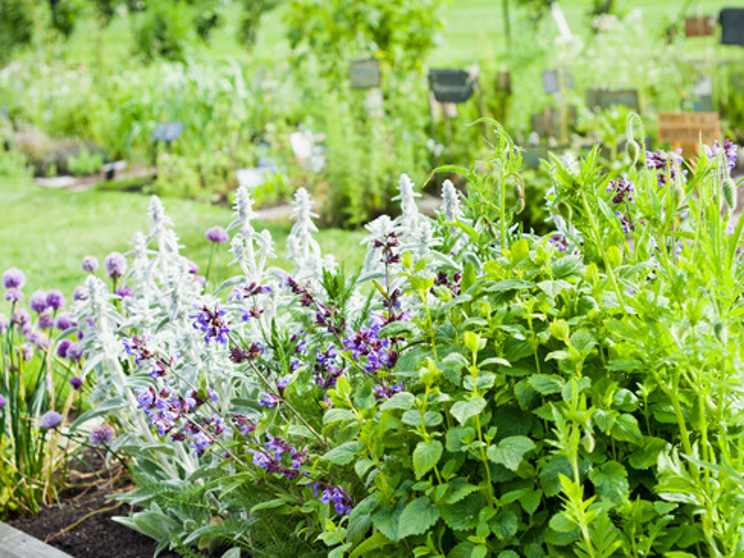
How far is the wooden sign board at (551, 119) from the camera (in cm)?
674.0
